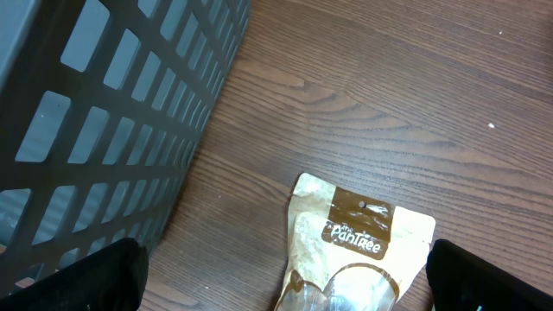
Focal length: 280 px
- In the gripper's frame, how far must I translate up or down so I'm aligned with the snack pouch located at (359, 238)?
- 13.9 cm down
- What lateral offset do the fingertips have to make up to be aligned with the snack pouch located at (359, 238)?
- 8.8 cm to the right
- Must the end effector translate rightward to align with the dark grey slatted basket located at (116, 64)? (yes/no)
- no
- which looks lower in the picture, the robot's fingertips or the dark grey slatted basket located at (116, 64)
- the robot's fingertips
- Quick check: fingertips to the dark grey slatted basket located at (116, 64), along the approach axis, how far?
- 5.8 cm
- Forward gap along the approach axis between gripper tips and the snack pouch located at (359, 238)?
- 16.0 cm
